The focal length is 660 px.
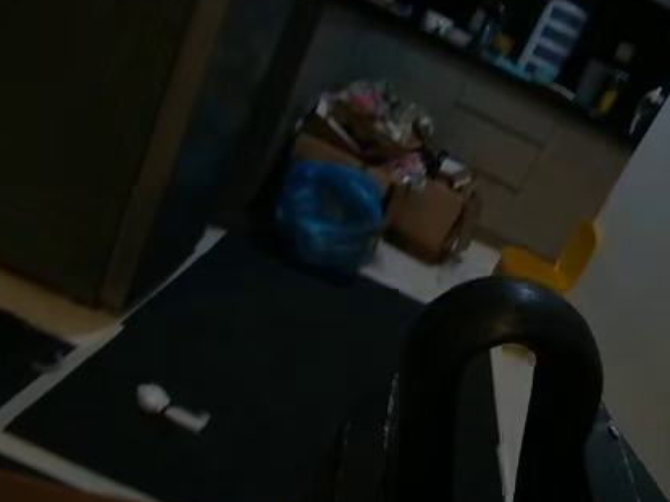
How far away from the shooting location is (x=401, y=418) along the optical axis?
0.080m

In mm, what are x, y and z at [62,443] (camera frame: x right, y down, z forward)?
(-420, 298, 1059)

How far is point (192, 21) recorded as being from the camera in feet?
3.842

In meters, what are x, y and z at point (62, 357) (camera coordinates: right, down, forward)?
(-0.489, 0.192, 1.238)

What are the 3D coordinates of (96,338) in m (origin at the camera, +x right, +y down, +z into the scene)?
(-0.460, 0.169, 1.323)

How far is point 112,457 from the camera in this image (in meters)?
1.069

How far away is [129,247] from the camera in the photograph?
52.38 inches

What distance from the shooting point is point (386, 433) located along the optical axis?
3.15 inches

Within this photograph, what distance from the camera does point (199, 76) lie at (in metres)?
1.199

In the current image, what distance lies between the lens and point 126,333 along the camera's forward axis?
137.1 centimetres

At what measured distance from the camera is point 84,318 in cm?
136.9

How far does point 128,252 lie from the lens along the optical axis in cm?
133.5
